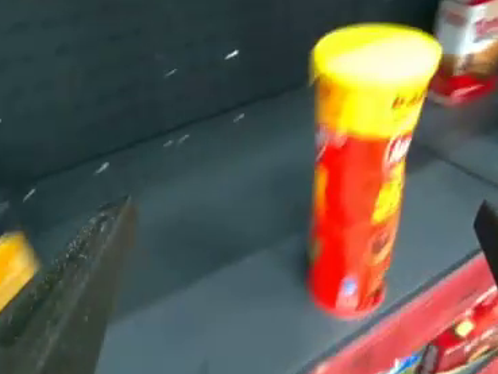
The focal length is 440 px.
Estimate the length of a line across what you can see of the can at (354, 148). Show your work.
Real span ≈ 20.5 cm
Edges: (318, 303), (383, 25)
Apparent span = sqrt((383 - 318)^2 + (303 - 25)^2) = 285 px
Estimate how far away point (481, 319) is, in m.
0.700
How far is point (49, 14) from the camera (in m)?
0.361
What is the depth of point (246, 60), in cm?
49.2
